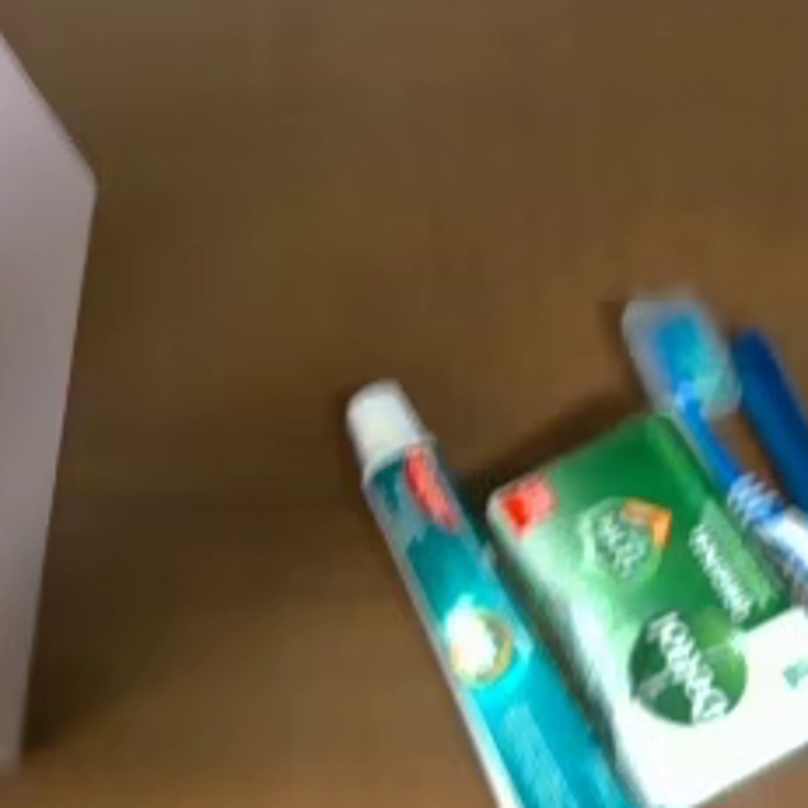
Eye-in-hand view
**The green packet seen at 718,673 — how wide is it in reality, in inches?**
Width-wise, the green packet seen at 718,673 comes in at 2.0 inches.

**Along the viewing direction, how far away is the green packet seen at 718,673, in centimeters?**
The camera sees the green packet seen at 718,673 at a depth of 25.6 centimeters.

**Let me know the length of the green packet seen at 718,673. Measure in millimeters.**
The true length of the green packet seen at 718,673, not its pixel size, is 86 millimeters.

